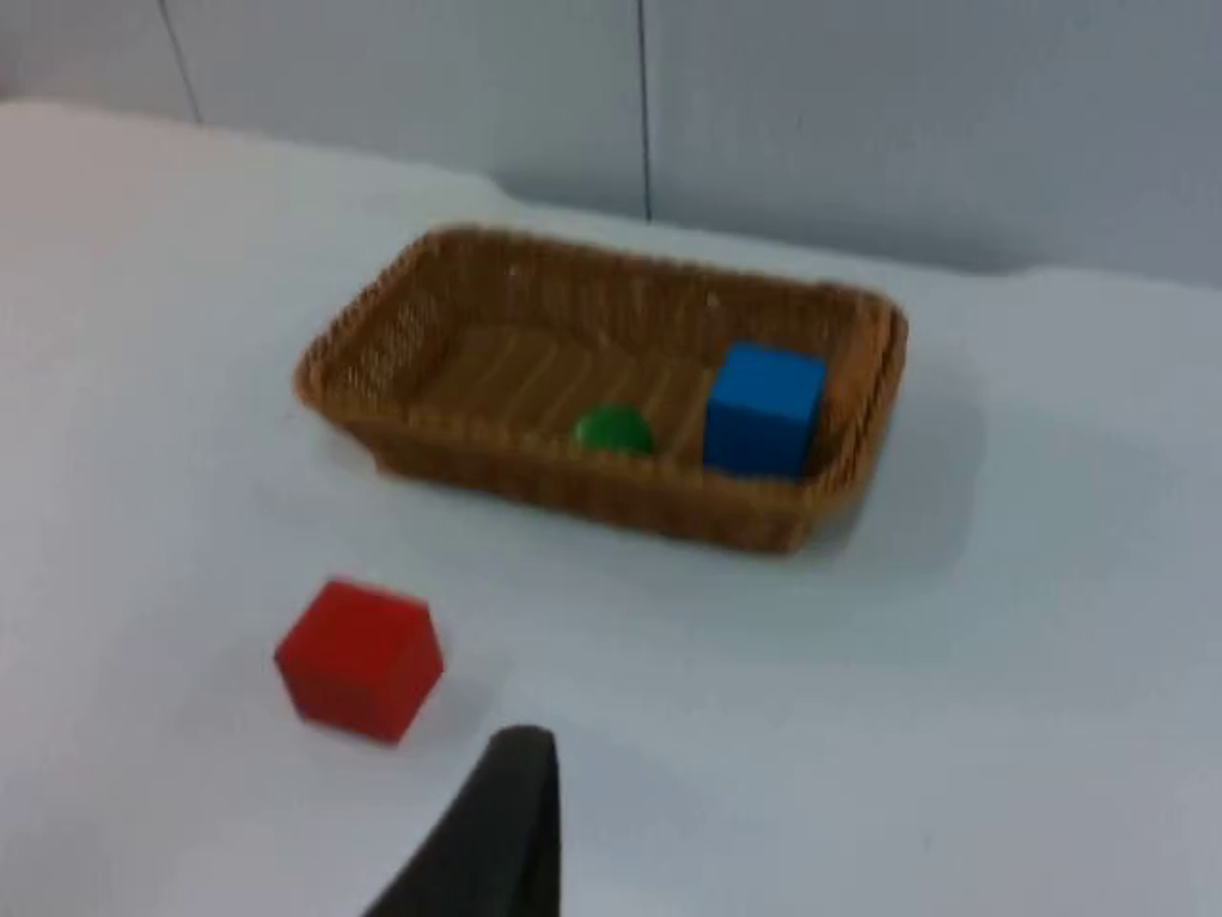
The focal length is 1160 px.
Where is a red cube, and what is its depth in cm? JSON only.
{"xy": [359, 656], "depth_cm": 47.4}
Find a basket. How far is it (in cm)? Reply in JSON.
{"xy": [571, 476], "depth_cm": 55.4}
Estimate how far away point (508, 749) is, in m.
0.110
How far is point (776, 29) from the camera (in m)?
0.727
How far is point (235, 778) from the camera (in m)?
0.492
